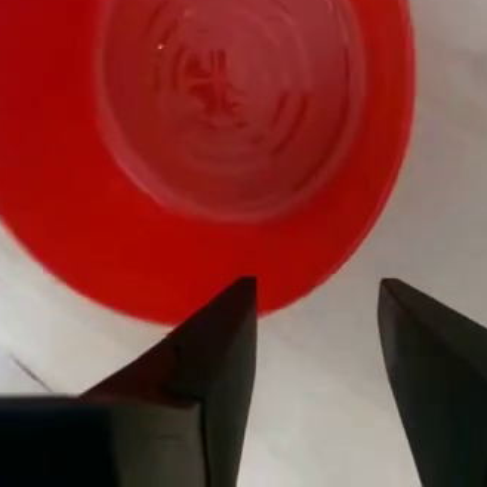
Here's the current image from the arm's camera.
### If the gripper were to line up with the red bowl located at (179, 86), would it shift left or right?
Hmm, left.

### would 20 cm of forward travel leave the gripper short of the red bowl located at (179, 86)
No.

